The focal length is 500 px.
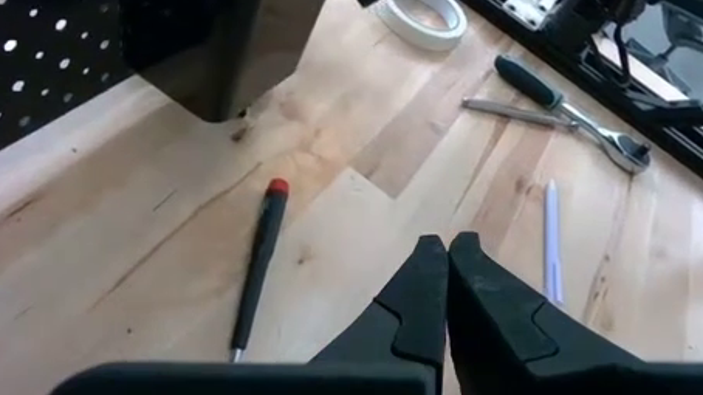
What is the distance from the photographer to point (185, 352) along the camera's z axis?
0.27 metres

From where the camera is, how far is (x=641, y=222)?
46.7cm

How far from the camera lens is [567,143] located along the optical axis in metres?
0.50

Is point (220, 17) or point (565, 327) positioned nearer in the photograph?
point (565, 327)

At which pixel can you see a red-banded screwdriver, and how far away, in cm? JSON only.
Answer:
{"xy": [259, 264], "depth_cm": 30.5}

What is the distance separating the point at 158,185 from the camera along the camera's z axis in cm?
31.7

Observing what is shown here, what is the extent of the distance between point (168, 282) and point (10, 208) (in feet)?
0.29

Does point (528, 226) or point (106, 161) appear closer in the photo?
point (106, 161)

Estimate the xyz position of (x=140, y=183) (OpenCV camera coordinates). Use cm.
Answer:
(-12.6, -0.9, 31.4)

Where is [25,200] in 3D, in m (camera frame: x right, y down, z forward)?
(-0.174, 0.001, 0.287)

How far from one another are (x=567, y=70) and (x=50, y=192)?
1.723ft

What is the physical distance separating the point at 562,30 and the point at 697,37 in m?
1.90

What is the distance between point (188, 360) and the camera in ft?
0.88

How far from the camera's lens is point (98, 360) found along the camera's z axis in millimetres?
256

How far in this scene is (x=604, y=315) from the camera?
382 mm

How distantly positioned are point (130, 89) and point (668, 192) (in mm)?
523

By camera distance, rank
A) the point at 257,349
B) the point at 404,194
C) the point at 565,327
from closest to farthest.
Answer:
the point at 565,327 → the point at 257,349 → the point at 404,194

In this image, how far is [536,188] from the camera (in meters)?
0.44
